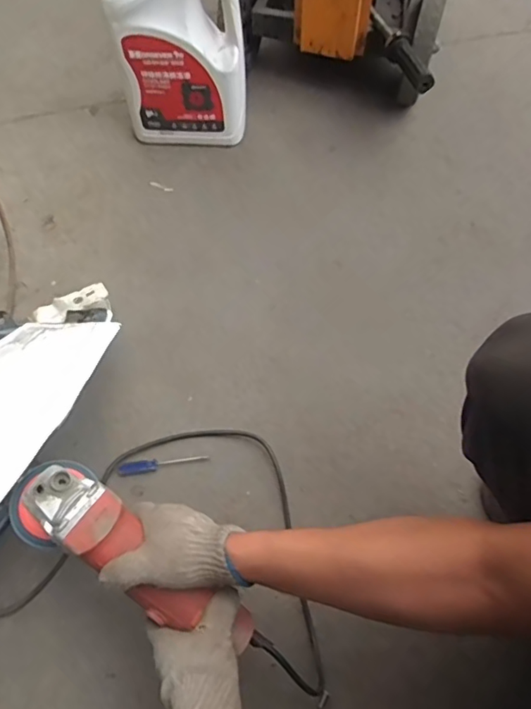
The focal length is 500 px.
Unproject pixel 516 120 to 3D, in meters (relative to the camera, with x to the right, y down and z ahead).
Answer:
(0.515, -0.479, 1.020)

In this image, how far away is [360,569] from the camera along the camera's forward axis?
0.404 m

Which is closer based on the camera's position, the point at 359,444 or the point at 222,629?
the point at 222,629

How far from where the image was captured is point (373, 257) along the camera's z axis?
0.835 m

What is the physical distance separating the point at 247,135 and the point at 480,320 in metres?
0.536

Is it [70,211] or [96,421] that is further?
[70,211]

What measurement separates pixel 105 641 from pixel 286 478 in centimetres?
29.4

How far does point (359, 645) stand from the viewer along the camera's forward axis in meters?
0.602

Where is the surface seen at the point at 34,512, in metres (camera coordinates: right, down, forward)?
(-0.227, 0.154, 0.488)

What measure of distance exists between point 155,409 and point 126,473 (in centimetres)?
10.0

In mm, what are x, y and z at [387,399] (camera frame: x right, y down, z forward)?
(178, 66, 725)

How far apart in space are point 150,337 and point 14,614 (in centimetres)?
40.0

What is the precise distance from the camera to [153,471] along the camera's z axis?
684 millimetres

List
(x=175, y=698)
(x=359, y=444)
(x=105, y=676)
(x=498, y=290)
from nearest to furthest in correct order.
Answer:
(x=175, y=698), (x=105, y=676), (x=359, y=444), (x=498, y=290)

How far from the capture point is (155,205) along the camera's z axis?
34.76 inches

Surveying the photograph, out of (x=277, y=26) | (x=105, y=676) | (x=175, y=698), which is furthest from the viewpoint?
(x=277, y=26)

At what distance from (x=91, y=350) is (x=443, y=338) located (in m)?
0.515

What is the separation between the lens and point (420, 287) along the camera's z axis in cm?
81.2

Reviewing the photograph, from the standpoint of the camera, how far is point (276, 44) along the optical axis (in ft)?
3.301

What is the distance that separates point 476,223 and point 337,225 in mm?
247

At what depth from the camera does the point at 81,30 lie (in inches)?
47.35

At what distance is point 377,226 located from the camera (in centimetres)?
85.9

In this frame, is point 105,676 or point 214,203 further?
point 214,203
